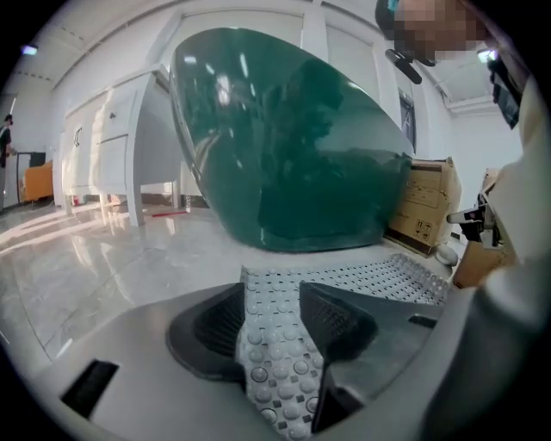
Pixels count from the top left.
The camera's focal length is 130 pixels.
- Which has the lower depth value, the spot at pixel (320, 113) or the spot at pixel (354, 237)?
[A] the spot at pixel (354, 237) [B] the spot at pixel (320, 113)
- [B]
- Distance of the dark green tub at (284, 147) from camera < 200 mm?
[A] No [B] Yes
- [A]
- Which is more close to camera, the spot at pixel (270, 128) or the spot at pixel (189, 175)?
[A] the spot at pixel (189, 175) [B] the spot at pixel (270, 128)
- [B]
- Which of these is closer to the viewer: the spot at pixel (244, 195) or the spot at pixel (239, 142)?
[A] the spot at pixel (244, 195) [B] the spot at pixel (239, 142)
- [B]
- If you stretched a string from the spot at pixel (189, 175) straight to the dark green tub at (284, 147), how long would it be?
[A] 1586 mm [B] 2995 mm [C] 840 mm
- [C]
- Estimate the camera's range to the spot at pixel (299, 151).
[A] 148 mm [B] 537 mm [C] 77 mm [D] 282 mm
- [D]
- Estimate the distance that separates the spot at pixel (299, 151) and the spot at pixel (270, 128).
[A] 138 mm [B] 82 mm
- [B]
